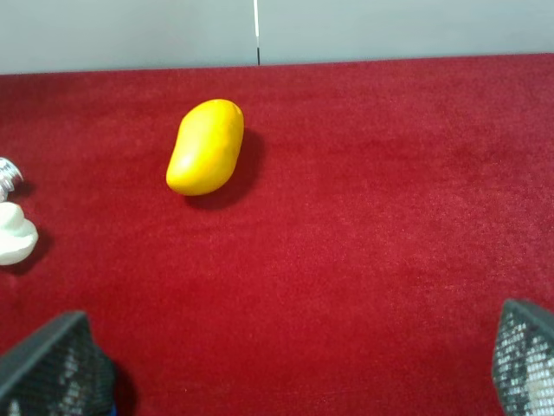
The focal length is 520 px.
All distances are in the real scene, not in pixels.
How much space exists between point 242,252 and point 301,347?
0.104 meters

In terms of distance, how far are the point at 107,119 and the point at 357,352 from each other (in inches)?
15.14

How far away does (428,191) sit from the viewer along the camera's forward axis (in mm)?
509

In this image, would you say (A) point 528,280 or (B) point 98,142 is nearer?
(A) point 528,280

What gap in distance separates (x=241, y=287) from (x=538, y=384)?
0.353 meters

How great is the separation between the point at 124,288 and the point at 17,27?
1.263ft

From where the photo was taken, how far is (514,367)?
106 millimetres

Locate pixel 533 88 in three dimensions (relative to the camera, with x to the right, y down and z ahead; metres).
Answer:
(0.301, -0.143, 0.614)

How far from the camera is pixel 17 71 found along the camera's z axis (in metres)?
0.671

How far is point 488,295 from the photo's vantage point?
42.9 centimetres

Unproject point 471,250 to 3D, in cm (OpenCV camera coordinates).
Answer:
(17.2, 3.4, 46.1)

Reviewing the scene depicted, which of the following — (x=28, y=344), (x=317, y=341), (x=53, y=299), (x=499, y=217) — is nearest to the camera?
(x=28, y=344)

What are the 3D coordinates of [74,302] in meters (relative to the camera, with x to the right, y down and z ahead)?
(-0.166, 0.076, 0.434)

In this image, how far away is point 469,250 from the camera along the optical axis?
0.461 meters

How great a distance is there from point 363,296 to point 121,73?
1.398ft

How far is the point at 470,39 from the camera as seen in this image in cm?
66.9

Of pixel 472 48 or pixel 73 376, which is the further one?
pixel 472 48

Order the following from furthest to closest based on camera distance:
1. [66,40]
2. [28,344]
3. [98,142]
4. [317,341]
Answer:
1. [66,40]
2. [98,142]
3. [317,341]
4. [28,344]

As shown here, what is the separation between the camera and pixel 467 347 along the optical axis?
15.70 inches

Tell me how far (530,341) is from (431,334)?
324mm

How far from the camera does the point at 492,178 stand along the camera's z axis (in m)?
0.518

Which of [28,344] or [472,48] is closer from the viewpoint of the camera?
[28,344]

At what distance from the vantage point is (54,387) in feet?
0.305
